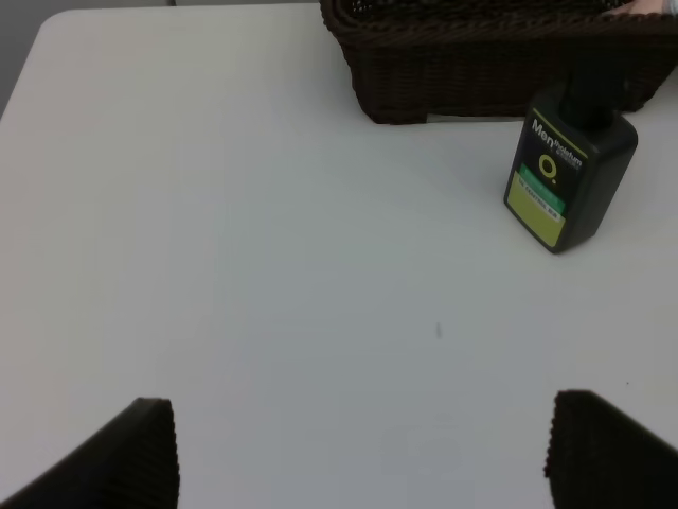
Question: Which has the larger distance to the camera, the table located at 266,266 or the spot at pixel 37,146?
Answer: The spot at pixel 37,146

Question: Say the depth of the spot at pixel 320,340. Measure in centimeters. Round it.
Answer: About 40 centimeters

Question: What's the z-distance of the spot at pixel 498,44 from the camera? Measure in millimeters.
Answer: About 448 millimeters

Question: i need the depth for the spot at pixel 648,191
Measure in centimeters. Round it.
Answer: About 47 centimeters

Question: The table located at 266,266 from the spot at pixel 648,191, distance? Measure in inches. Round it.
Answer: About 11 inches

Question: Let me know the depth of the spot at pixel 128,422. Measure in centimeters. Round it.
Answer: About 11 centimeters

